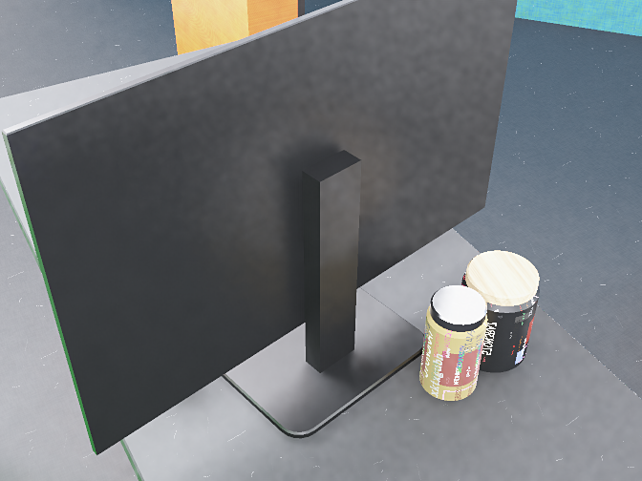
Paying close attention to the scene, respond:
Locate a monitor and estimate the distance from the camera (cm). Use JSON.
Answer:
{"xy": [261, 208], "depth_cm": 78.7}

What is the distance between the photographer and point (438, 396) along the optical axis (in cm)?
93.2

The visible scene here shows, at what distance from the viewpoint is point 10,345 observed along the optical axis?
7.158ft

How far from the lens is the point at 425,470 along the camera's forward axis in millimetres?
868

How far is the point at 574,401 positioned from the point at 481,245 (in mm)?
1576

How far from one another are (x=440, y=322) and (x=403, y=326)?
151mm

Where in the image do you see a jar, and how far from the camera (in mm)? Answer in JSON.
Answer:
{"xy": [453, 343], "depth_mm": 873}

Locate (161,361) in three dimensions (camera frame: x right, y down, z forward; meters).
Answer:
(-0.152, 0.115, 0.795)

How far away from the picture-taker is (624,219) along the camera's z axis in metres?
2.594

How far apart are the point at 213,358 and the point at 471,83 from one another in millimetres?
415

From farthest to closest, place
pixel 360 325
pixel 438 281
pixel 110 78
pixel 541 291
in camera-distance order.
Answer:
pixel 541 291 > pixel 110 78 > pixel 438 281 > pixel 360 325

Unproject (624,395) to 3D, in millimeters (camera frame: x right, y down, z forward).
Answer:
(345, 177, 945)

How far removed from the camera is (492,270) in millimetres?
925

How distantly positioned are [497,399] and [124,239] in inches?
18.79

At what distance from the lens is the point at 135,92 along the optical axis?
62.4 cm

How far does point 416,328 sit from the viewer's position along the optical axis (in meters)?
1.013

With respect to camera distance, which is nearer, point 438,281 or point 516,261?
point 516,261

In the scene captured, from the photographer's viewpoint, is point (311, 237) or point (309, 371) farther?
point (309, 371)

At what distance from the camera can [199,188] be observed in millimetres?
718
